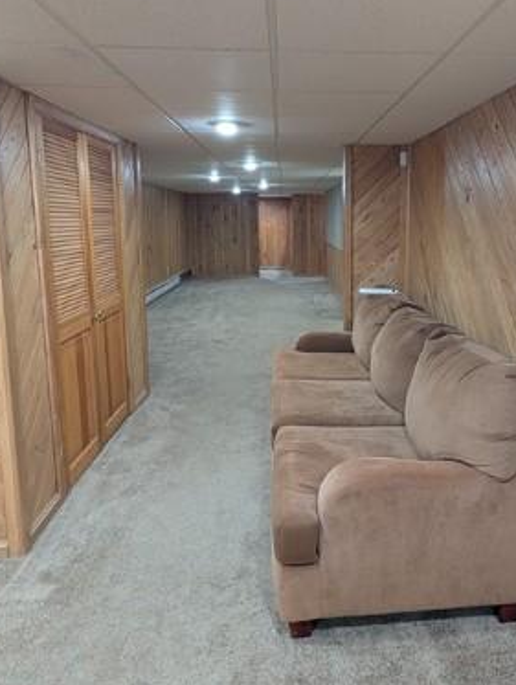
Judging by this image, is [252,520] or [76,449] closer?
[252,520]

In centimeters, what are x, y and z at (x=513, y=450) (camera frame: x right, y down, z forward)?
(92, 38, 181)

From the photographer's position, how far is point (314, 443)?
2.49 meters

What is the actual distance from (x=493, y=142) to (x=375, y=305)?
1535 mm

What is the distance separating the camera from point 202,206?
12462 millimetres

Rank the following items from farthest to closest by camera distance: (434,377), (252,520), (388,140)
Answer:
1. (388,140)
2. (252,520)
3. (434,377)

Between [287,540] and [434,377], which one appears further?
[434,377]

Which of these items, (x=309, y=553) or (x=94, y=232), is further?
(x=94, y=232)

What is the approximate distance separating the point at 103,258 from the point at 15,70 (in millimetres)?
1589

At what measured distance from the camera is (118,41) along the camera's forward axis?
1793mm

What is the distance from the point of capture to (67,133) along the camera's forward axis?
10.2 ft

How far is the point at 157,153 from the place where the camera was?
5132mm

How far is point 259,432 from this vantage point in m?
3.90

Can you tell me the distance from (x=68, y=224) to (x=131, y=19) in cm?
174

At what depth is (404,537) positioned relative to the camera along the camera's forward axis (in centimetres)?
190

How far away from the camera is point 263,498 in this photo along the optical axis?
9.95 ft

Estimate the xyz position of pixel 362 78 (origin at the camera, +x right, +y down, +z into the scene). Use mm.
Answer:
(473, -1176, 2190)

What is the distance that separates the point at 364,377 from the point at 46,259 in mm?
2024

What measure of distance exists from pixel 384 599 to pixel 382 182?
3627 mm

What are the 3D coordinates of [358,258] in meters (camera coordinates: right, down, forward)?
(0.98, -0.81, 4.81)

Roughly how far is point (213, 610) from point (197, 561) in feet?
1.12

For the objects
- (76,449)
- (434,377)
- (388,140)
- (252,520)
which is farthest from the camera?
(388,140)

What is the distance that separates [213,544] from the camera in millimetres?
2665
